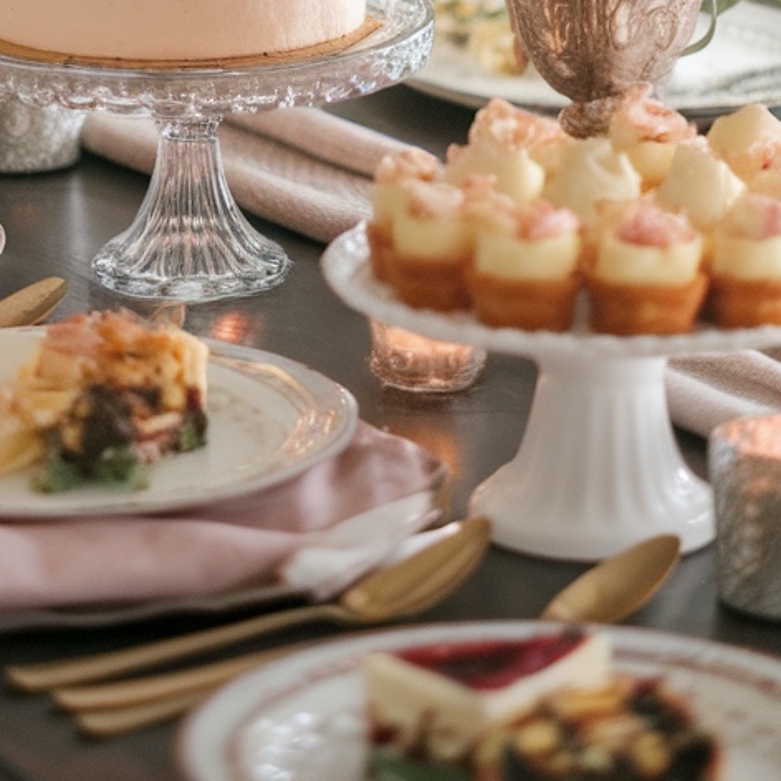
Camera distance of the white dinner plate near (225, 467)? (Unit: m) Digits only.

1.51

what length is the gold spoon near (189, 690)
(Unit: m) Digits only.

0.23

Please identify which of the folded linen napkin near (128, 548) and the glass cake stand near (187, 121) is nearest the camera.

folded linen napkin

